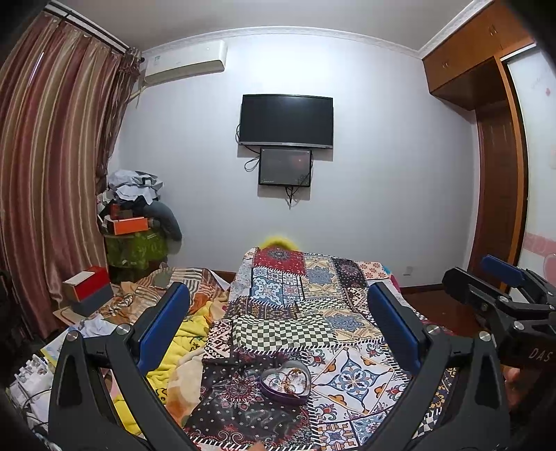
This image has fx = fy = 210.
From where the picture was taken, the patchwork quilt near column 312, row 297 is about 0.797 metres away.
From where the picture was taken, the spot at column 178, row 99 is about 1.569 metres away.
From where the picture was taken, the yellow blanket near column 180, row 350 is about 0.456 metres away.
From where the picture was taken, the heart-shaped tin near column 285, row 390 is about 0.303 metres away.
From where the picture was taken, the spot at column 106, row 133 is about 1.375 metres away.
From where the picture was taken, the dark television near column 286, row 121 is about 1.519 metres away.
